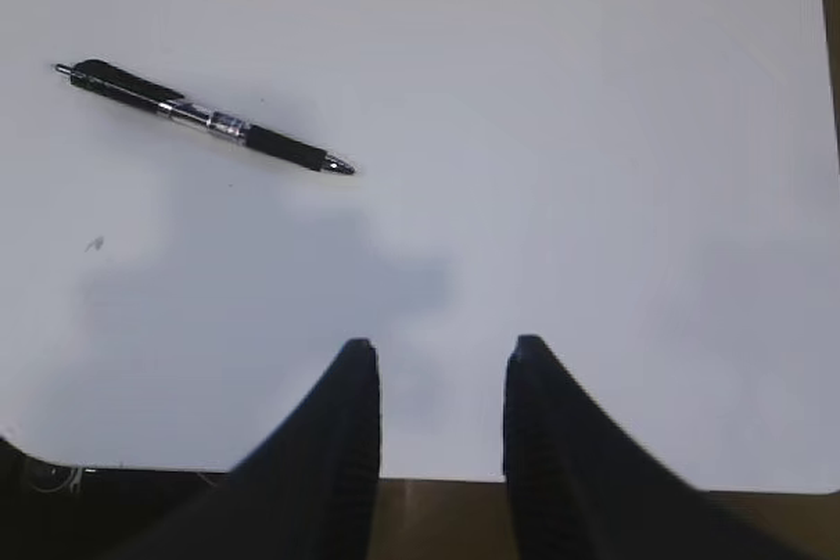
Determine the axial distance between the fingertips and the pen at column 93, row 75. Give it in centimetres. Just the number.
22.5
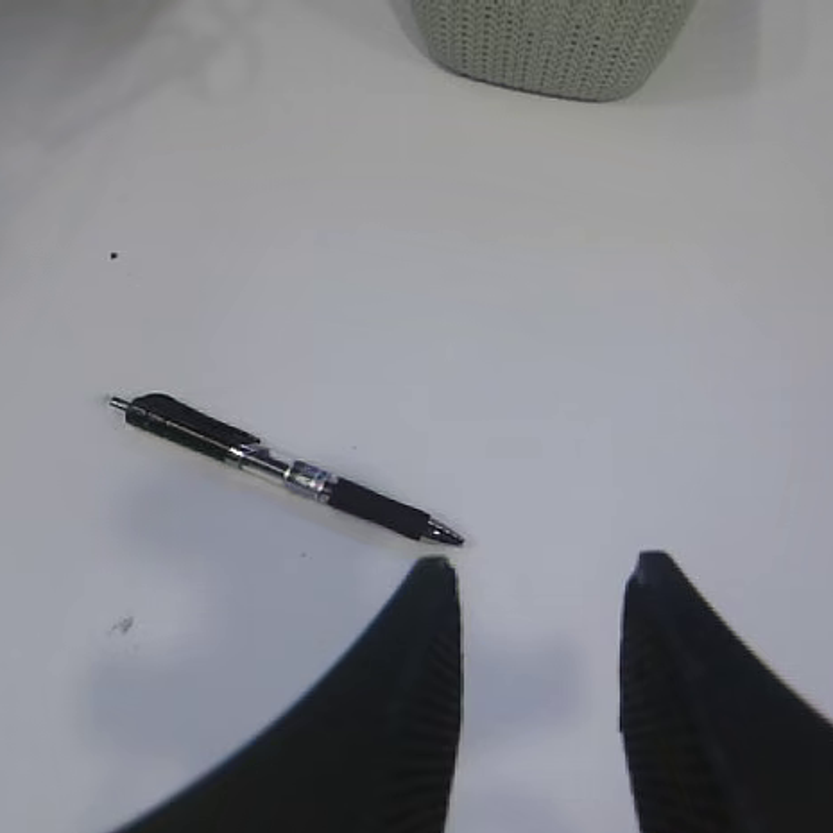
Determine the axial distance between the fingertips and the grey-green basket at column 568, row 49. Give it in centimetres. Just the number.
35.5
